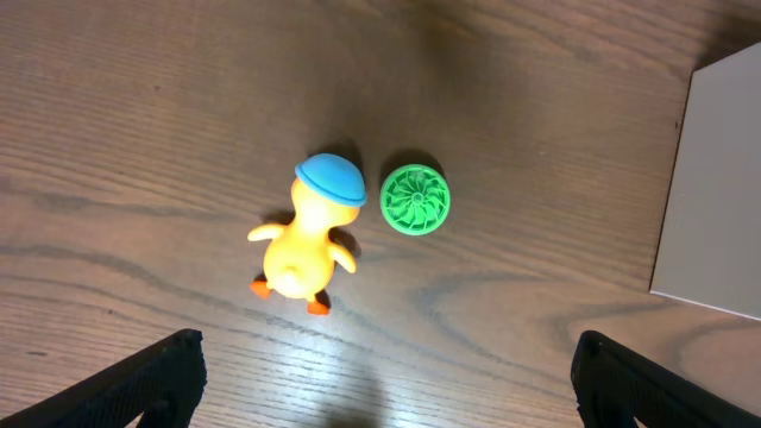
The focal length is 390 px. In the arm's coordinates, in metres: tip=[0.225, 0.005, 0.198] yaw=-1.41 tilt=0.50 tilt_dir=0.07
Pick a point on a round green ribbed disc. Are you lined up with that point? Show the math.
Round green ribbed disc: pixel (416, 201)
Going straight down, the gripper lands at: (367, 268)
Gap right in the picture ≈ 0.034 m
Gap up in the picture ≈ 0.051 m
Picture right, in the arm's axes = (cos(yaw), sin(yaw)) = (cos(-1.41), sin(-1.41)) = (0.160, -0.987)
Picture up, in the arm's axes = (-sin(yaw), cos(yaw)) = (0.987, 0.160)
Move = gap right × picture right + gap up × picture up = 0.034 × (0.160, -0.987) + 0.051 × (0.987, 0.160) = (0.056, -0.025) m
Target = tip + move = (0.225, 0.005) + (0.056, -0.025) = (0.281, -0.020) m
Distance to move = √(0.056² + (-0.025)²) = 0.061 m
Lined up (within 0.02 m)? 0.061 ≥ 0.02, so no
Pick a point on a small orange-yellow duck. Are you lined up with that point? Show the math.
Small orange-yellow duck: pixel (328, 195)
Going straight down, the gripper lands at: (367, 268)
Gap right in the picture ≈ -0.027 m
Gap up in the picture ≈ 0.053 m
Picture right, in the arm's axes = (cos(yaw), sin(yaw)) = (cos(-1.41), sin(-1.41)) = (0.160, -0.987)
Picture up, in the arm's axes = (-sin(yaw), cos(yaw)) = (0.987, 0.160)
Move = gap right × picture right + gap up × picture up = -0.027 × (0.160, -0.987) + 0.053 × (0.987, 0.160) = (0.048, 0.035) m
Target = tip + move = (0.225, 0.005) + (0.048, 0.035) = (0.273, 0.040) m
Distance to move = √(0.048² + 0.035²) = 0.059 m
Lined up (within 0.02 m)? 0.059 ≥ 0.02, so no
